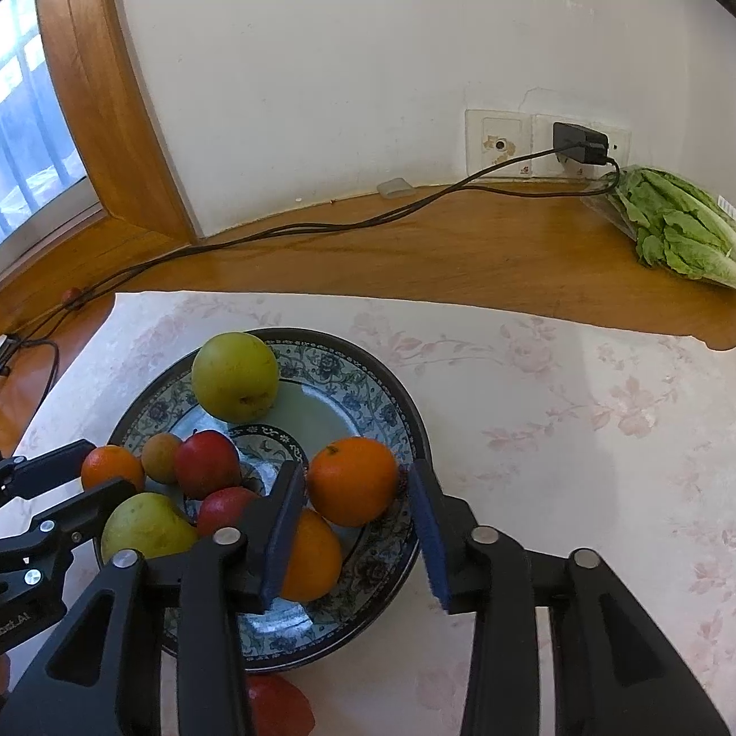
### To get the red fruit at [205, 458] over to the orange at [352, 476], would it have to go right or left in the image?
right

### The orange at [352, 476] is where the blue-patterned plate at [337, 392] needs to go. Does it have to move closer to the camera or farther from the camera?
closer

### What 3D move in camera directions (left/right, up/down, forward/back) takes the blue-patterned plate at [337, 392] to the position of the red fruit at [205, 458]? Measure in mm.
left 54 mm, then down 27 mm, then back 42 mm

